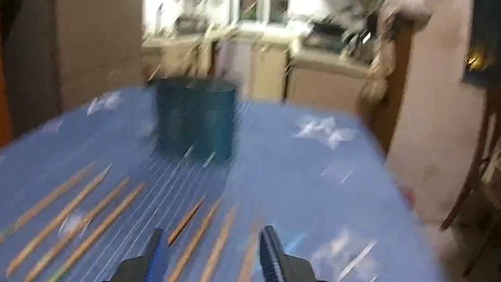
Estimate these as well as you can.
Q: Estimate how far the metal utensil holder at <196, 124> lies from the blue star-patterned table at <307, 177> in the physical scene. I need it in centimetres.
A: approx 19.8 centimetres
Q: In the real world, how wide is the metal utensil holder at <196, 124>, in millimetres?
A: Around 133 millimetres across.
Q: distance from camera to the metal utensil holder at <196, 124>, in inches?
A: That's 17.9 inches.
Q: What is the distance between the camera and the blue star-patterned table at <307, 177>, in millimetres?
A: I'd say 455 millimetres.
